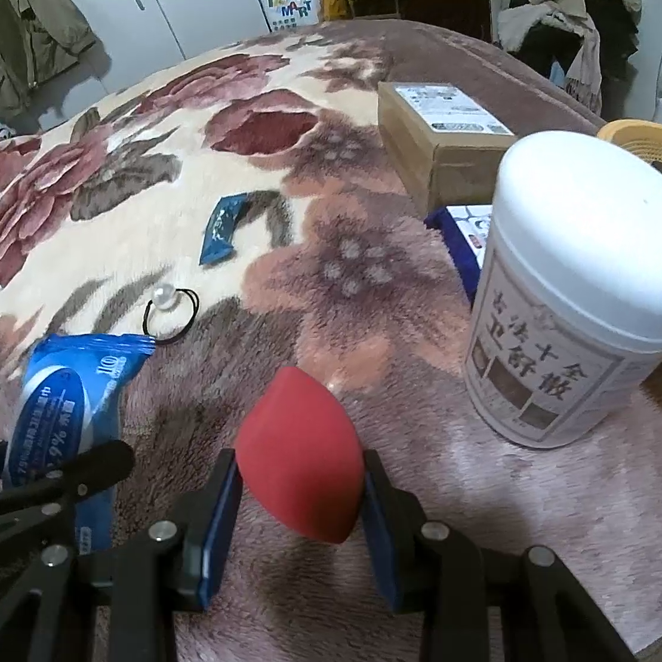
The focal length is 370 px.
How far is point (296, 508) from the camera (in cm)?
9.8
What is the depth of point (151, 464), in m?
0.242
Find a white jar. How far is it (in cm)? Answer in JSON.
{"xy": [599, 270], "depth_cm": 7.7}
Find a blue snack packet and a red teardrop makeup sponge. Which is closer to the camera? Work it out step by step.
Blue snack packet: pixel (75, 378), depth: about 15.0 cm
Red teardrop makeup sponge: pixel (297, 445), depth: about 10.0 cm
Compare the depths: 10.0 < 15.0
Answer: red teardrop makeup sponge
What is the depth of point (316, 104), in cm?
40.7
